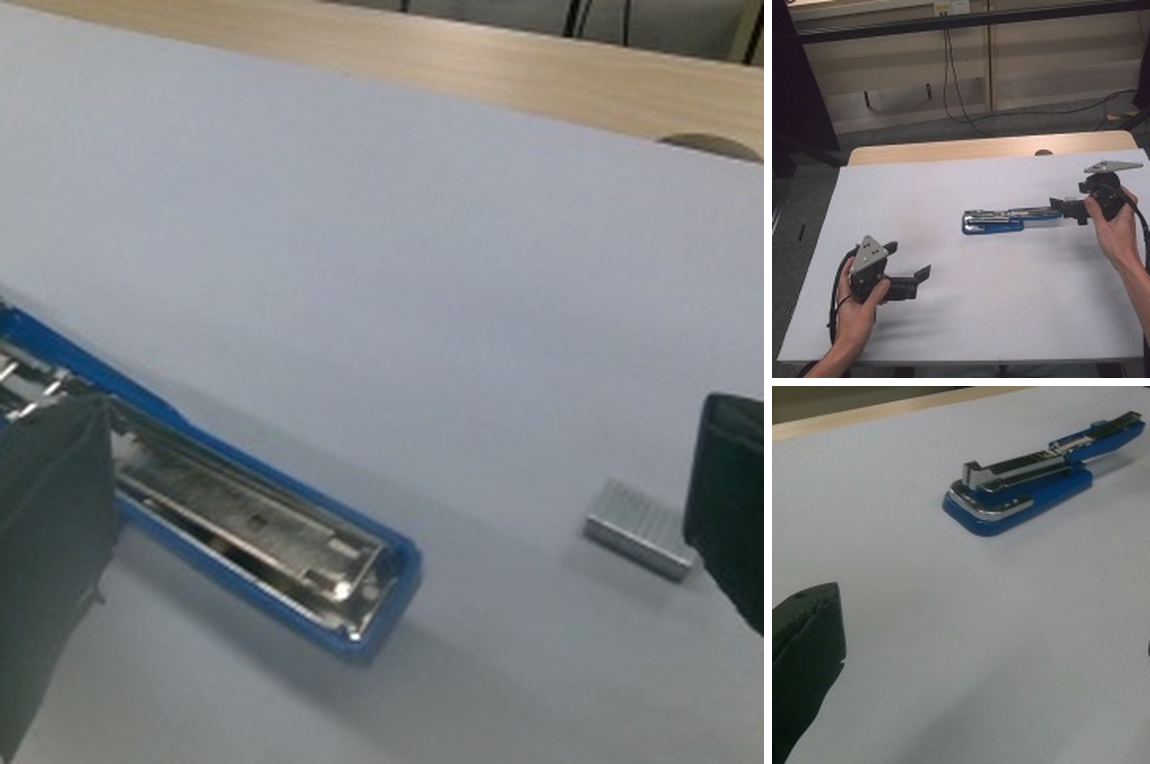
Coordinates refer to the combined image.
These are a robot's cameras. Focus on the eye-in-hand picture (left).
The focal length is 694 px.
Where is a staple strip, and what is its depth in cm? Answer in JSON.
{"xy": [638, 526], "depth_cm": 15.8}
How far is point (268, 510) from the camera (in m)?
0.141
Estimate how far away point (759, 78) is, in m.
0.308
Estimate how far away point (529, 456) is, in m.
0.181
